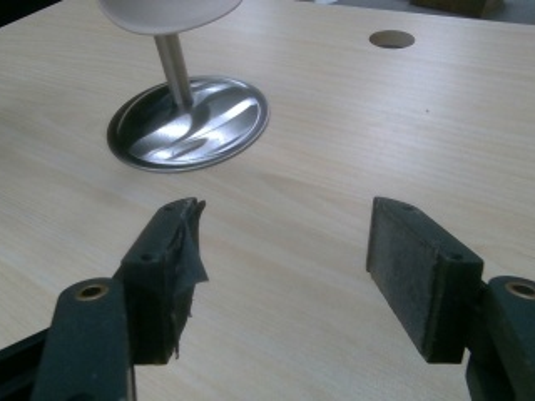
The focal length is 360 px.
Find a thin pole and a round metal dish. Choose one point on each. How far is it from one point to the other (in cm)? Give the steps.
Thin pole: pixel (173, 62), depth ≈ 29.1 cm
Round metal dish: pixel (168, 137), depth ≈ 31.4 cm
Offset across the image ≈ 5.7 cm
Depth offset = 31.4 − 29.1 = 2.3 cm
Distance = √(offset across the image² + depth offset²) = √(5.7² + 2.3²) = 6.1 cm
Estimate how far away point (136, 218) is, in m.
0.26
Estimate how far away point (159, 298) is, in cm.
6.9
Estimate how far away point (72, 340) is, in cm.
5.4
